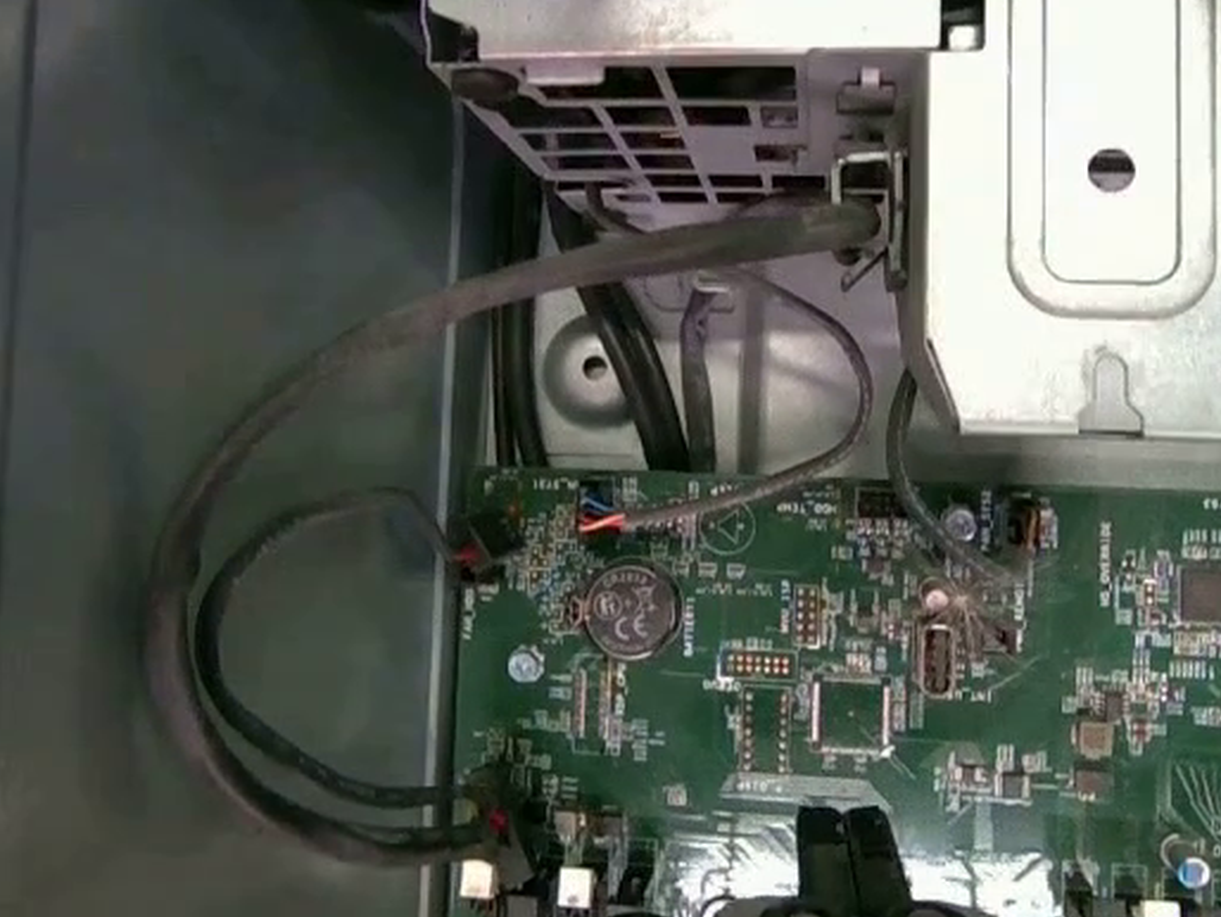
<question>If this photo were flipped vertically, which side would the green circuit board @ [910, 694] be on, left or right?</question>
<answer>right</answer>
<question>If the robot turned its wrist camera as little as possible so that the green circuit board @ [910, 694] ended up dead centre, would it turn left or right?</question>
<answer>right</answer>
